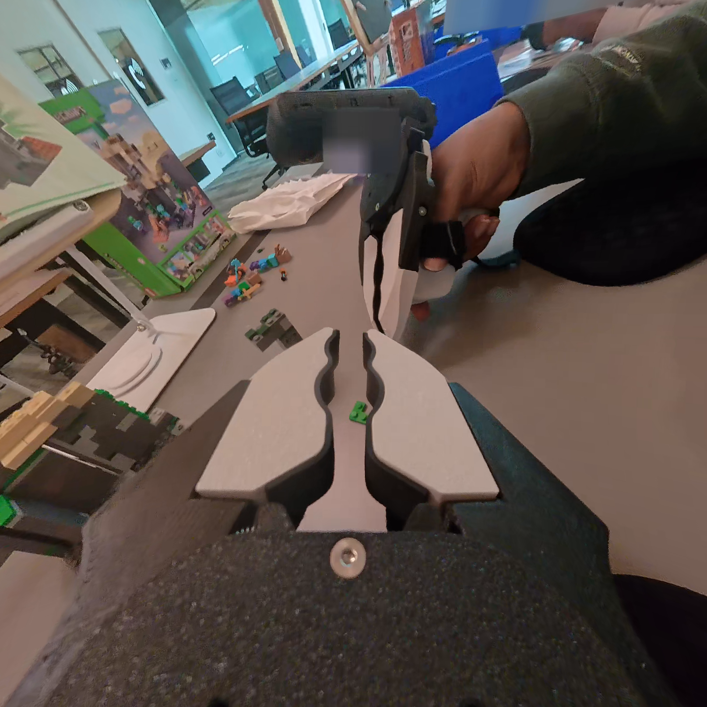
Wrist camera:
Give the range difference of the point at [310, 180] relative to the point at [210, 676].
The point at [310, 180] is 22.5 inches farther back.

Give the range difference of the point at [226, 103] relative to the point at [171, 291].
The point at [226, 103] is 100.9 inches farther back.

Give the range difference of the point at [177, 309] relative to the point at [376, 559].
The point at [177, 309] is 17.0 inches farther back.

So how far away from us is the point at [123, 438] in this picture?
Estimated at 10.4 inches.

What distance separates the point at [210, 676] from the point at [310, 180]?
Around 27.5 inches.

